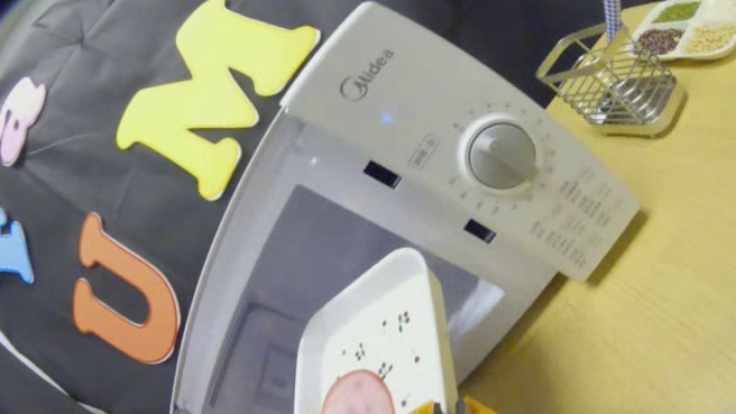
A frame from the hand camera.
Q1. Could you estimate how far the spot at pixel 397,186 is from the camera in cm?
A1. Estimated at 22.5 centimeters.

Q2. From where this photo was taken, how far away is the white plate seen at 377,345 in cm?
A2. That's 20.9 centimeters.

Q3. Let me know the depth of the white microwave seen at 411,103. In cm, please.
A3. I'd say 17.9 centimeters.

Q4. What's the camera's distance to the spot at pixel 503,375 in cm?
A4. I'd estimate 25.4 centimeters.

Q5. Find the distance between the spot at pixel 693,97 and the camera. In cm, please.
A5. 21.2 centimeters, roughly.

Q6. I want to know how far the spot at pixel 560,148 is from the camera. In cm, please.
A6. Approximately 19.1 centimeters.

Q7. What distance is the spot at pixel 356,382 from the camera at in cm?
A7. Its depth is about 20.3 centimeters.

